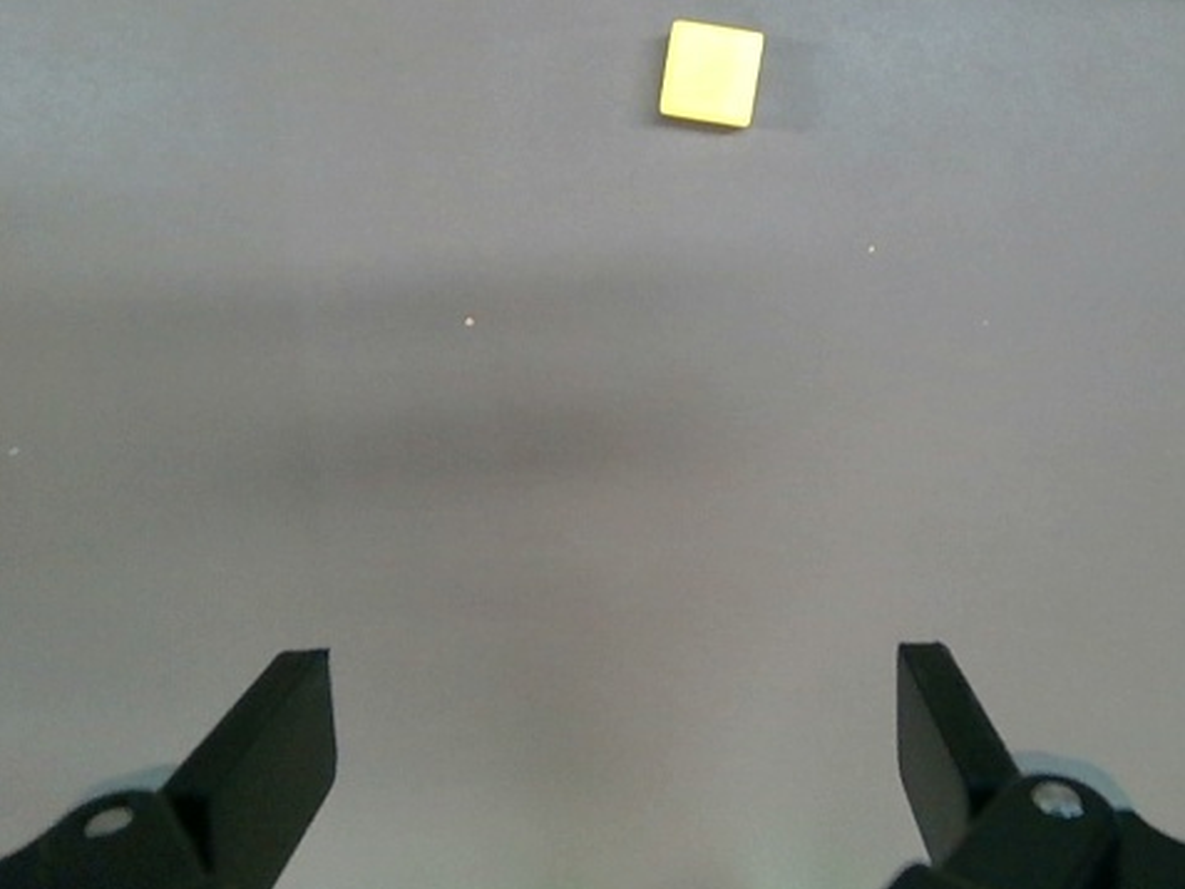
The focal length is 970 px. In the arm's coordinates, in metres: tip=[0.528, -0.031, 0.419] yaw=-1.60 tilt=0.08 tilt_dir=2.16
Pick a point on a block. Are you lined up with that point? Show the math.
Block: pixel (714, 75)
Spot straight below the gripper: (700, 300)
Error right in the image ≈ 0.010 m
Error up in the image ≈ 0.129 m
Image right, in the arm's axes = (cos(yaw), sin(yaw)) = (cos(-1.60), sin(-1.60)) = (-0.029, -1.000)
Image up, in the arm's axes = (-sin(yaw), cos(yaw)) = (1.000, -0.029)
Move = error right × image right + error up × image up = 0.010 × (-0.029, -1.000) + 0.129 × (1.000, -0.029) = (0.129, -0.014) m
Target = tip + move = (0.528, -0.031) + (0.129, -0.014) = (0.657, -0.045) m
Distance to move = √(0.129² + (-0.014)²) = 0.130 m
Lined up (within 0.02 m)? 0.130 ≥ 0.02, so no
